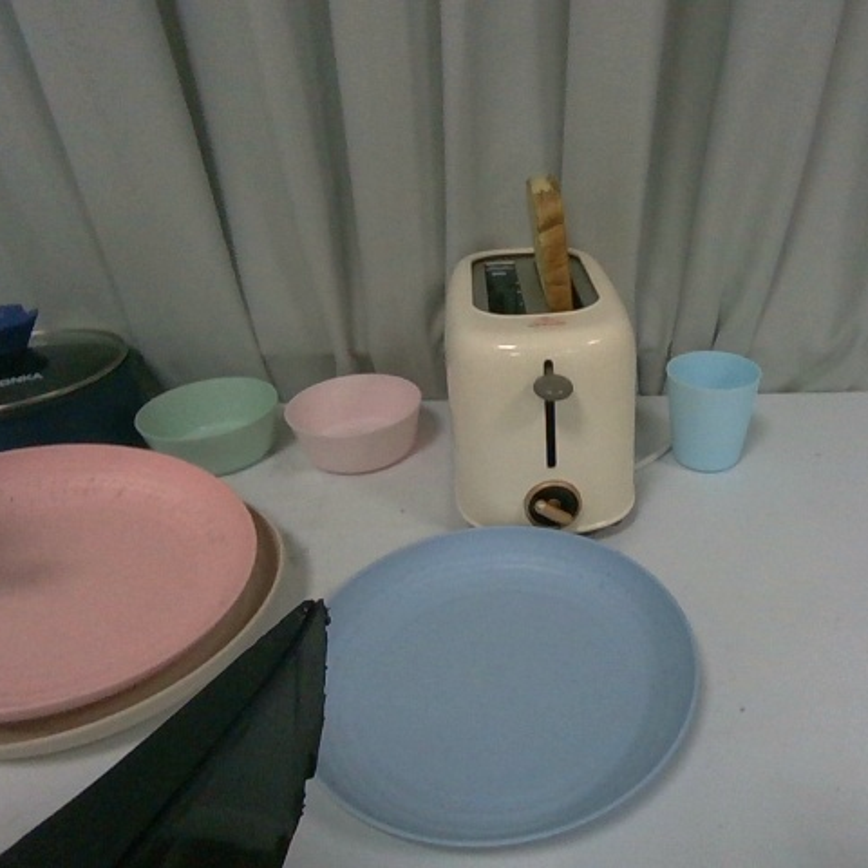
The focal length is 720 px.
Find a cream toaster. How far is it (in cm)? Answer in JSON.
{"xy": [543, 380], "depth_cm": 44.6}
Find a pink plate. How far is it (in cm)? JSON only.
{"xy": [102, 556], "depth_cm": 51.2}
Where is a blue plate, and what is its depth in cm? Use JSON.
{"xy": [510, 686], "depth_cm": 40.9}
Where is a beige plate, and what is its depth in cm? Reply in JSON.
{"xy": [174, 686], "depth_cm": 38.6}
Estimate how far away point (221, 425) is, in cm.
67.7
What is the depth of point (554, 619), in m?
0.452
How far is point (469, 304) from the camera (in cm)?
50.0
